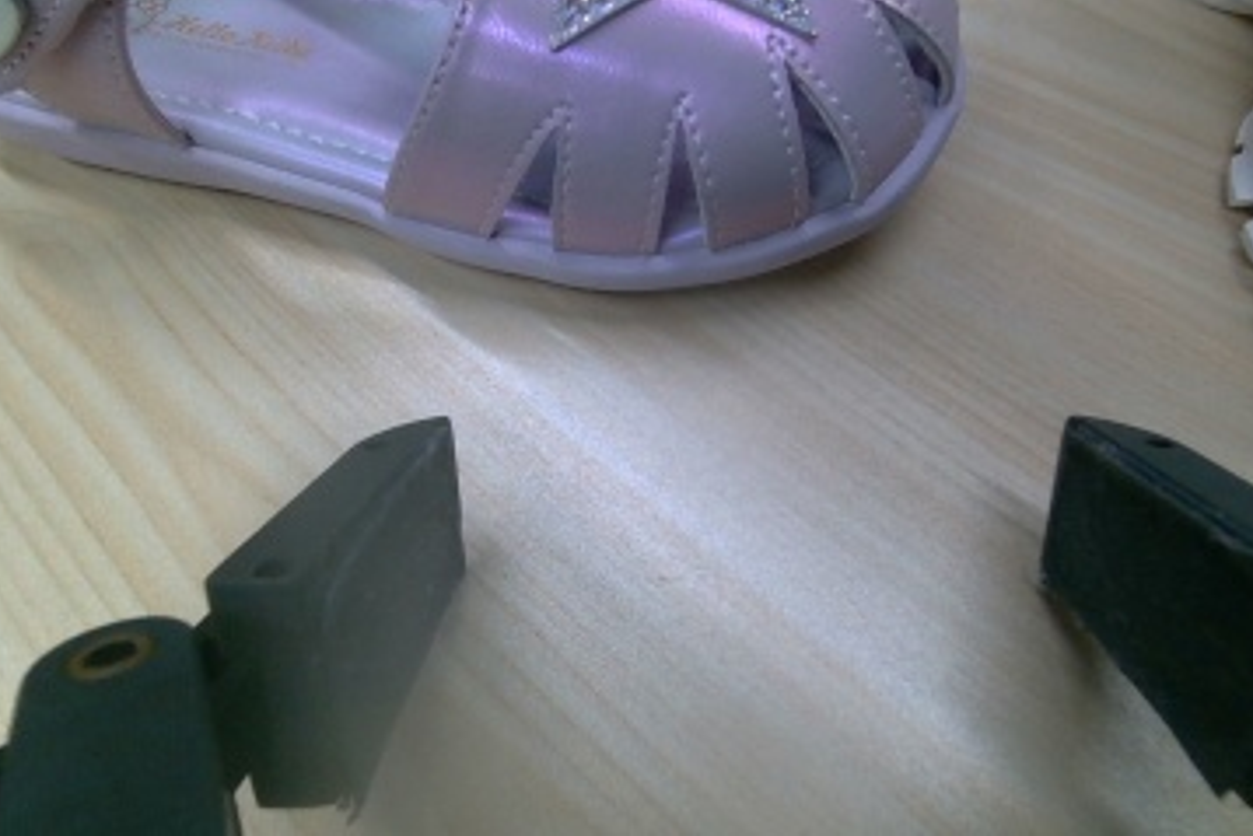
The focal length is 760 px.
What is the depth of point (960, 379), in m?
0.117
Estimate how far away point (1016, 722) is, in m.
0.093
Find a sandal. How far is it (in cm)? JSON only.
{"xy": [621, 145], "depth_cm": 10.4}
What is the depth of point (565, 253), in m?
0.115
